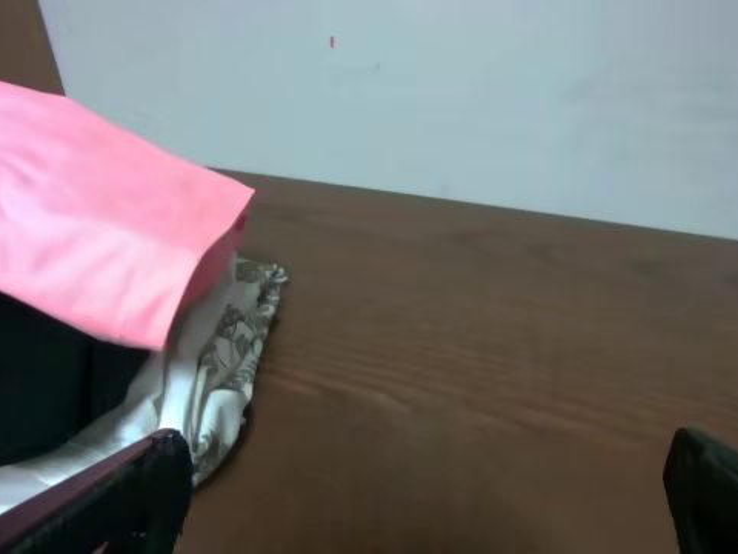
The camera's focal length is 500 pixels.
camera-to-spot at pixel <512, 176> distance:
580 millimetres
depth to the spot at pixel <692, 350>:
379 millimetres
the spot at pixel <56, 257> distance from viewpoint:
231 millimetres
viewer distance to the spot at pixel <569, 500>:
268 millimetres
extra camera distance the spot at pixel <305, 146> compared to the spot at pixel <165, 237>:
384 millimetres
